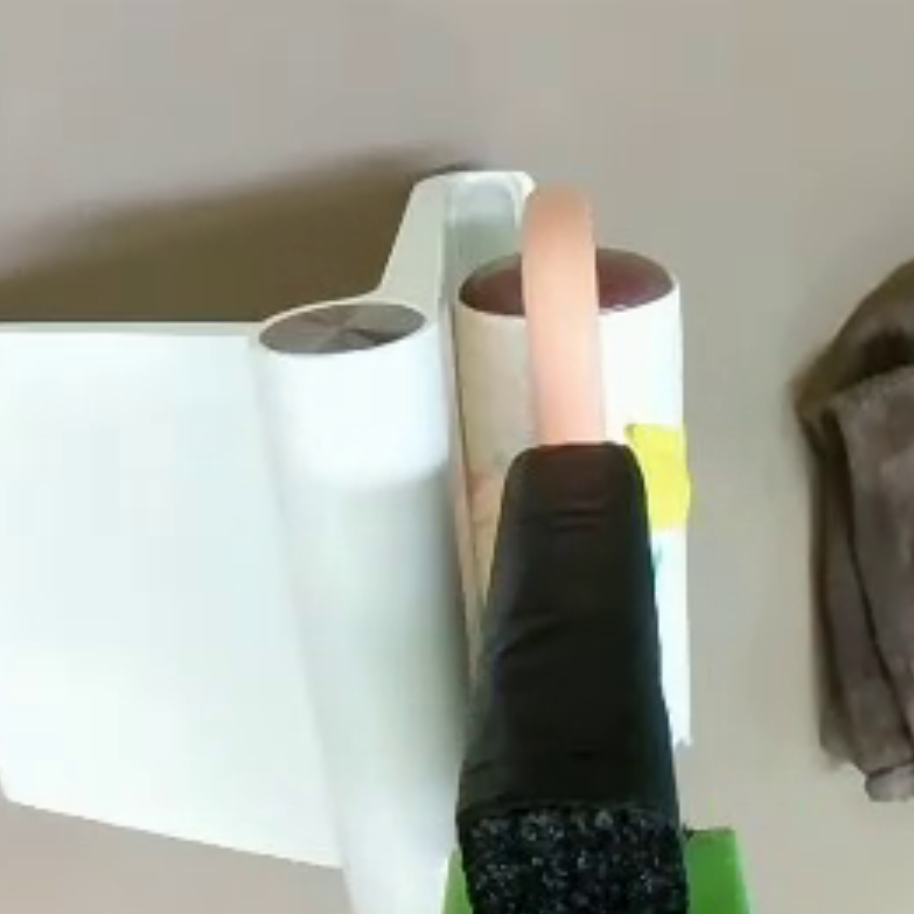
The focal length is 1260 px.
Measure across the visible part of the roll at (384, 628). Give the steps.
True size ≈ 2.3 cm
Edge pixels: (302, 642), (461, 616)
Size in the image = √((461 − 302)² + (642 − 616)²) = 161 px
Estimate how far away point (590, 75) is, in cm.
27.1
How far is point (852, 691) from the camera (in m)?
0.401
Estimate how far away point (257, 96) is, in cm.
22.7
